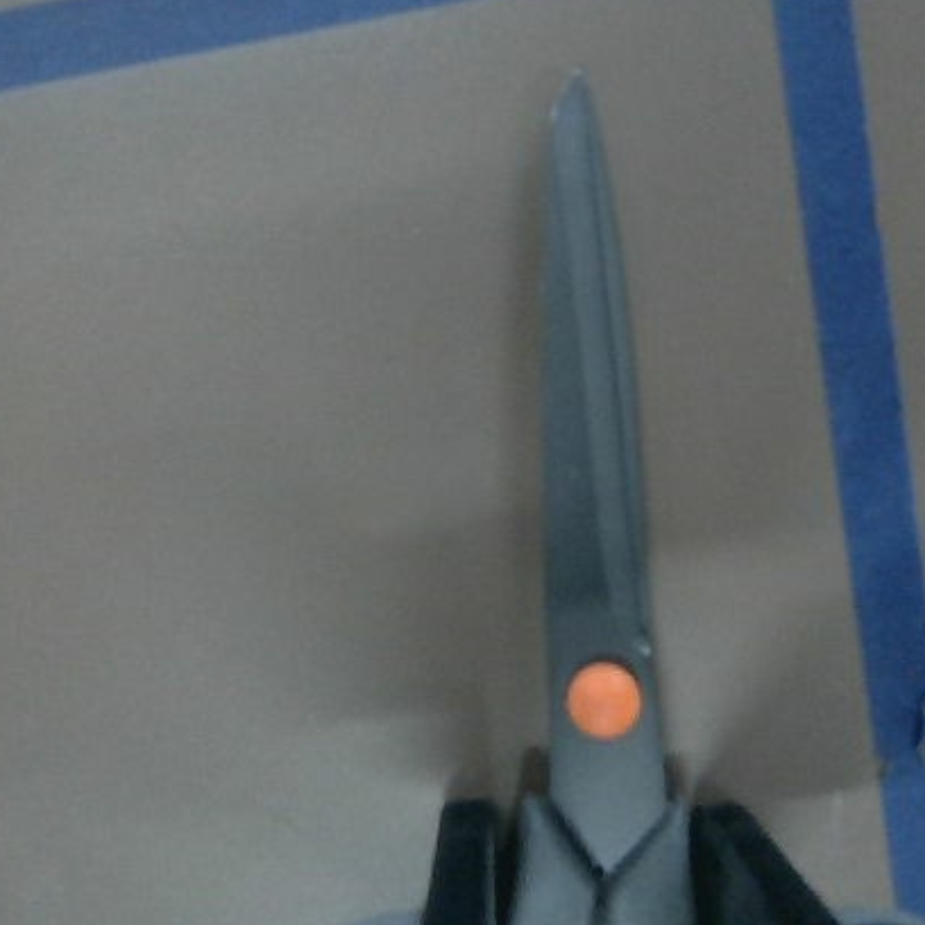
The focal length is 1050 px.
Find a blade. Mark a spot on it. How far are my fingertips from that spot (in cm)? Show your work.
Where the fingertips would meet: pixel (599, 861), depth ≈ 16.0 cm
Blade: pixel (610, 794), depth ≈ 13.8 cm
Ahead = object depth - fingertip depth = 13.8 - 16.0 = -2.2 cm
Right of the fingertips ≈ 0.0 cm
Down from the fingertips ≈ -1.7 cm
Distance = √(ahead² + right² + down²) = √((-2.2)² + 0.0² + (-1.7)²) = 2.8 cm
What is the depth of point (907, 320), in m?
0.14
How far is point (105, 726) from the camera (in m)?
0.15
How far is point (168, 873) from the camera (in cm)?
15.6
